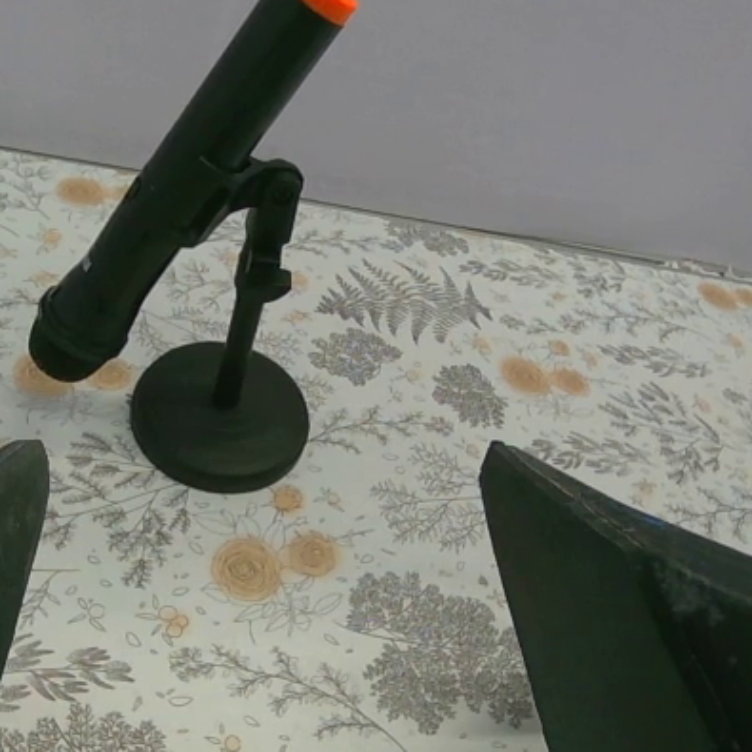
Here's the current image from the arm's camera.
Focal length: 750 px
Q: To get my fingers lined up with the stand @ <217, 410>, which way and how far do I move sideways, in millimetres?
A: Just about 34 millimetres to the left.
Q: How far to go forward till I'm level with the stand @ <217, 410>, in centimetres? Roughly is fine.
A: Still 20 centimetres.
